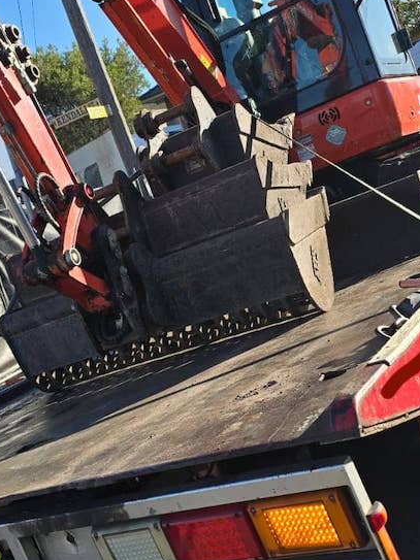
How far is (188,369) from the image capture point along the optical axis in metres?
4.06

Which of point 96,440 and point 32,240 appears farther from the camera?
point 32,240

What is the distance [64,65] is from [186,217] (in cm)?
4286

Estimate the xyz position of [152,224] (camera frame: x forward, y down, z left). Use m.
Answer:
(4.49, -0.28, 0.29)

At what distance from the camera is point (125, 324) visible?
4.42m

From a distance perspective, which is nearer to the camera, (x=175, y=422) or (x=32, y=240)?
(x=175, y=422)

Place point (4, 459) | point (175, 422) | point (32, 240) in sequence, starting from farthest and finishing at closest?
point (32, 240) → point (4, 459) → point (175, 422)

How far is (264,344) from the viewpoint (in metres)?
3.90

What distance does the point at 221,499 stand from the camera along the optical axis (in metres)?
2.41

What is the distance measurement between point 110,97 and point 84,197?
11.4m

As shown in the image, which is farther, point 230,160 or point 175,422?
point 230,160

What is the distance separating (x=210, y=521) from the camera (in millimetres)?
2479

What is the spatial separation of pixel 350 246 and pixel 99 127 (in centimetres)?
3967

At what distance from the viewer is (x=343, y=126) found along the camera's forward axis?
5864 mm

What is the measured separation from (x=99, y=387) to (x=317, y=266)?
50.8 inches

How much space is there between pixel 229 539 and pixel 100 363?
2.51 m

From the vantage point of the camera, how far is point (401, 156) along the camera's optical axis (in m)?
5.64

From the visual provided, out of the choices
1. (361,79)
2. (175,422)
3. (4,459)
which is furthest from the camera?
(361,79)

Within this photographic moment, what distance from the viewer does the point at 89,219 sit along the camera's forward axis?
439cm

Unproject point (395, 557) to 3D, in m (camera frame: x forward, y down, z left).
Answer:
(2.32, 0.71, -0.47)

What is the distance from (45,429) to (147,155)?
1.51m

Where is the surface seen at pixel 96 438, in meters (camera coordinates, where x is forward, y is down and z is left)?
(3.26, 0.58, 0.42)

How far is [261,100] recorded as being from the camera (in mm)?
6342
